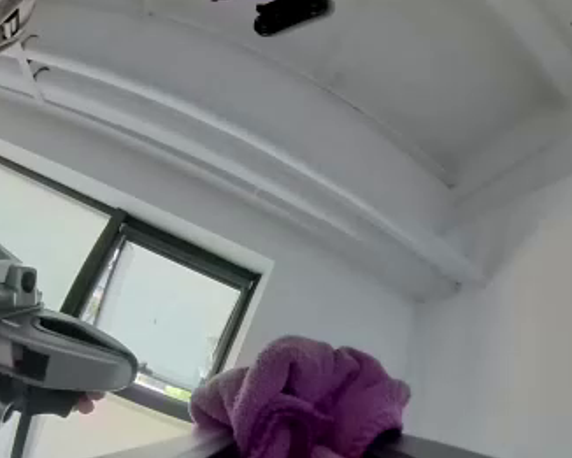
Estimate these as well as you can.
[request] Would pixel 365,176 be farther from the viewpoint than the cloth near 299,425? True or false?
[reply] true
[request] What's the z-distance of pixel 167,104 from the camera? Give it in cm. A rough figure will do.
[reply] Estimated at 121 cm.
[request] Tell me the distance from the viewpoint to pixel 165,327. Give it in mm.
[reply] 1473 mm from the camera.
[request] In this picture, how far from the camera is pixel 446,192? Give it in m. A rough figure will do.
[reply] Close to 1.92 m.
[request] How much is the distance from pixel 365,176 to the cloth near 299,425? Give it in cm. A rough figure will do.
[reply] I'd say 173 cm.
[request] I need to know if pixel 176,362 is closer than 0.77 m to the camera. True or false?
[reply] false
